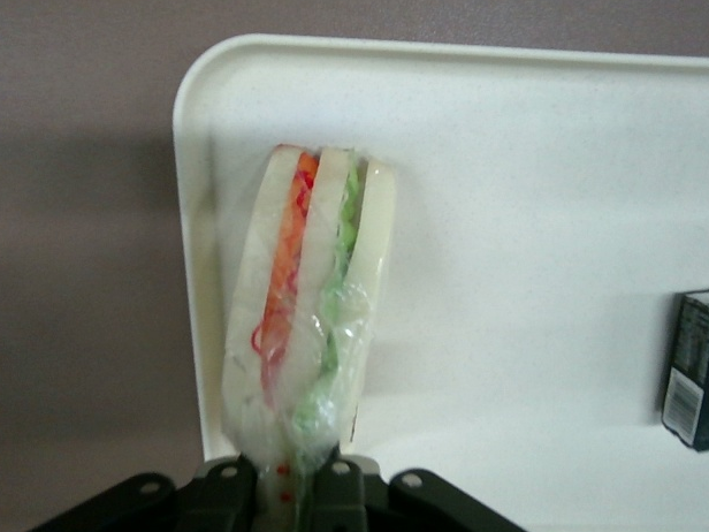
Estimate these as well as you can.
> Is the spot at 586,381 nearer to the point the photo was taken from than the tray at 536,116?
No
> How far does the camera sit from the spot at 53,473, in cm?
Approximately 24.2 cm.
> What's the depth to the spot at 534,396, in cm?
Close to 23.5 cm.
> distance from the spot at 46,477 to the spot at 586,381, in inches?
Roughly 11.7 in.
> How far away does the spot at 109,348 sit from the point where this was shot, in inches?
Roughly 8.6 in from the viewpoint.
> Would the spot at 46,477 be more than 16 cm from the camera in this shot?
Yes
